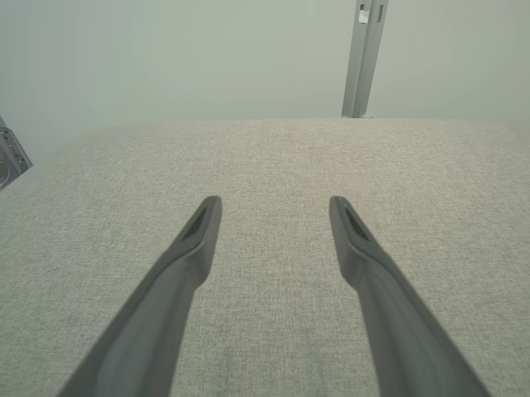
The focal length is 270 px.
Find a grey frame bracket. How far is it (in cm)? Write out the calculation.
Position in the image: (359, 95)
Endpoints: (349, 56), (376, 59)
Apparent size = sqrt((376 - 349)**2 + (59 - 56)**2) = 27 px
Real size ~ 6.9 cm
Depth = focal length * real size / apparent size = 270 * 6.9 / 27 = 69.0 cm
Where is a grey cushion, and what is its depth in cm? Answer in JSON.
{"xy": [484, 199], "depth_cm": 24.4}
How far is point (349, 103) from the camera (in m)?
0.722
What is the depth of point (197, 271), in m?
0.081
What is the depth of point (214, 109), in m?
0.727
